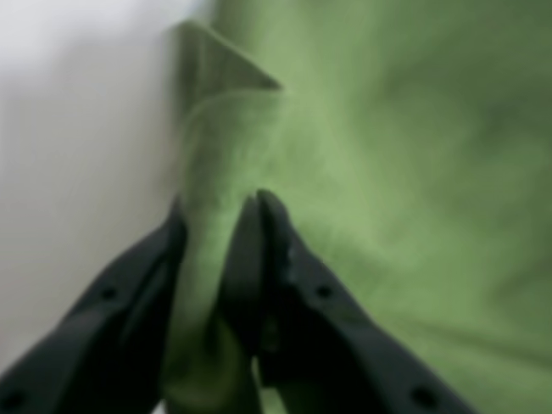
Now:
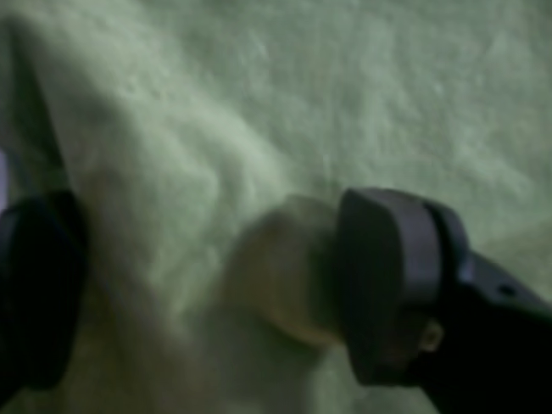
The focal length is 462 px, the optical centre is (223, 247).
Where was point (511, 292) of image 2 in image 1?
on the gripper
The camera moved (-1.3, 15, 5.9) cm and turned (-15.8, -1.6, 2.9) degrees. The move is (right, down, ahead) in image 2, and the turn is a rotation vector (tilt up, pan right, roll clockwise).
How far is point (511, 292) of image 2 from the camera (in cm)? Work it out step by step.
Match in image 1: it moves with the camera, so can't triangulate
Depth ≈ 7.4 cm
